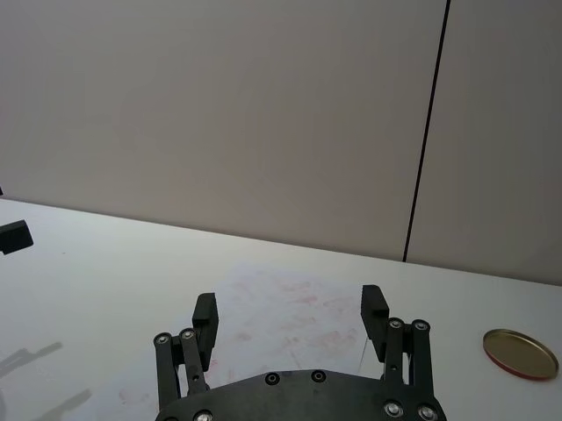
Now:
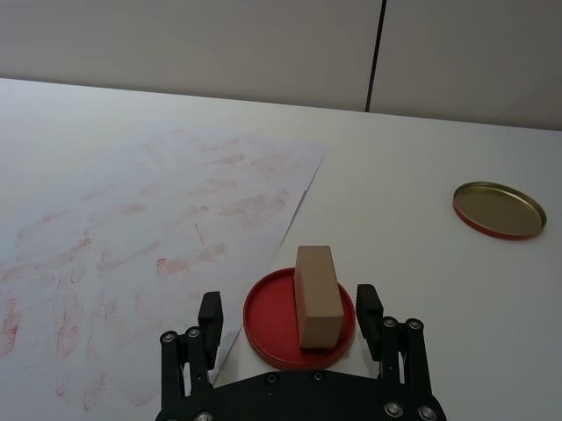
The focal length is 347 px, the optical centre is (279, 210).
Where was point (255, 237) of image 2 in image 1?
[337, 366]
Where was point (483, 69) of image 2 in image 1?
[493, 238]
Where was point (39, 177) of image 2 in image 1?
[166, 306]
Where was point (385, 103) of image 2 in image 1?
[420, 253]
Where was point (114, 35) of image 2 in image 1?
[214, 196]
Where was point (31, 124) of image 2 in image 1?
[149, 259]
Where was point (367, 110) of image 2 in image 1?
[404, 260]
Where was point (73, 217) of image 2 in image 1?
hidden
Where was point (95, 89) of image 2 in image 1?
[190, 231]
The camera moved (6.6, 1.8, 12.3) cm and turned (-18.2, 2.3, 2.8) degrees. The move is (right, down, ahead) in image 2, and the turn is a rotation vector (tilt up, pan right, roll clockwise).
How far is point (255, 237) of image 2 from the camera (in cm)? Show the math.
In image 1: (337, 366)
Lens distortion: small
Corrected for the turn = (337, 366) rotated by (18.2, -2.3, -2.8) degrees = (323, 244)
Shift in x = 323 - 255 = 68 px
Pixels from centre = 323 - 279 = 44 px
Depth = (focal length × move right - pixels from centre × move ahead) / shift = (347 × 6.6 - 44 × 12.3) / 68 = (2290.2 - 541.2) / 68 = 1749 / 68 = 25.7 cm
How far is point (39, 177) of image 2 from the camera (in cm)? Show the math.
In image 1: (166, 306)
Lens distortion: small
Corrected for the turn = (166, 306) rotated by (18.2, -2.3, -2.8) degrees = (157, 200)
Shift in x = 157 - 39 = 118 px
Pixels from centre = 157 - 279 = -122 px
Depth = (focal length × move right - pixels from centre × move ahead) / shift = (347 × 6.6 - (-122) × 12.3) / 118 = (2290.2 - (-1500.6)) / 118 = 3790.8 / 118 = 32.1 cm
